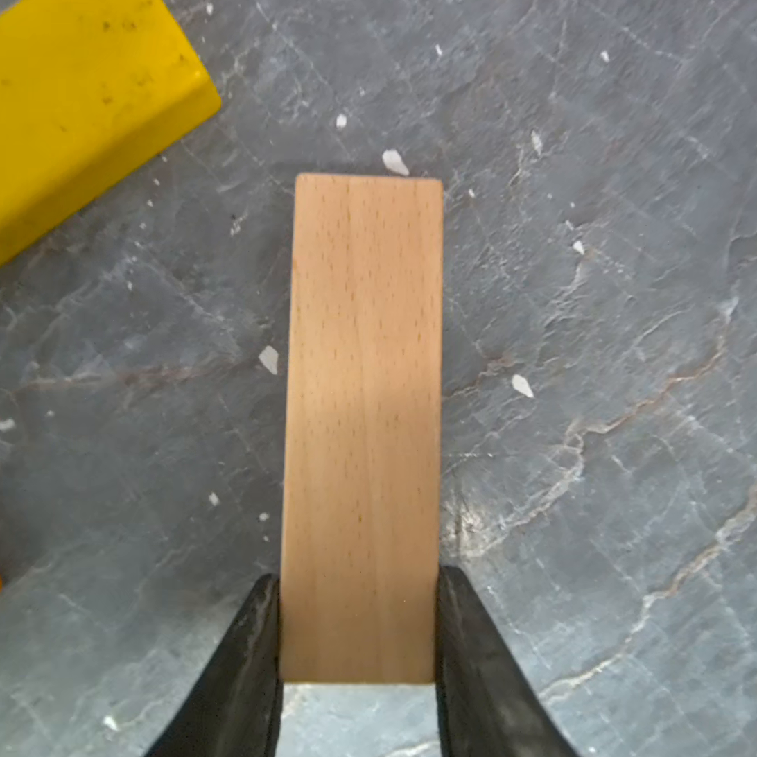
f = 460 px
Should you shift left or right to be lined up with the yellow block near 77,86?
left
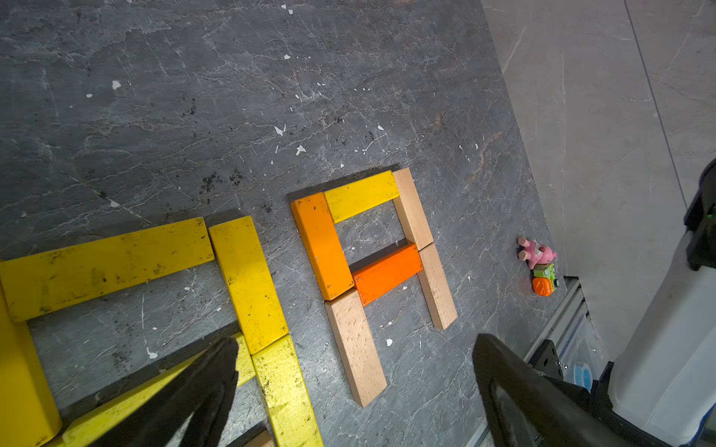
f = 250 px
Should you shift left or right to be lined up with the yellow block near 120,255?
left
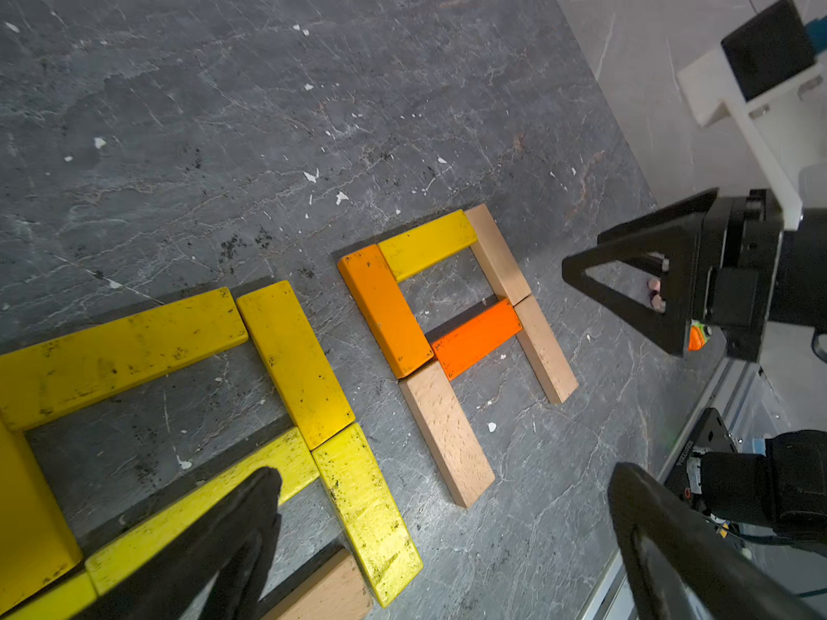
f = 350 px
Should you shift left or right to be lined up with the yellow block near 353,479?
left
